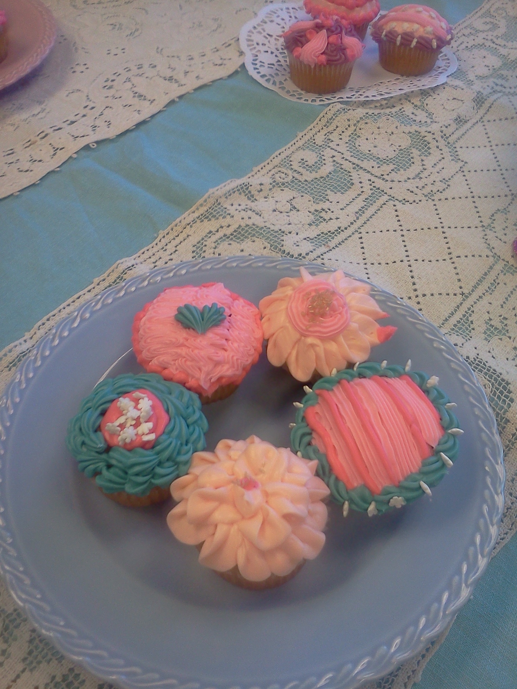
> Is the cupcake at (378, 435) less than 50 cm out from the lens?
yes
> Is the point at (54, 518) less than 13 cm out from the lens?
no
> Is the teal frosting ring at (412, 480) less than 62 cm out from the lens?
yes
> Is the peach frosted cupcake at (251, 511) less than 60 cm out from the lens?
yes
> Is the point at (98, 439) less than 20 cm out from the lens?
no
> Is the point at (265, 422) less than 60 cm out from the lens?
yes
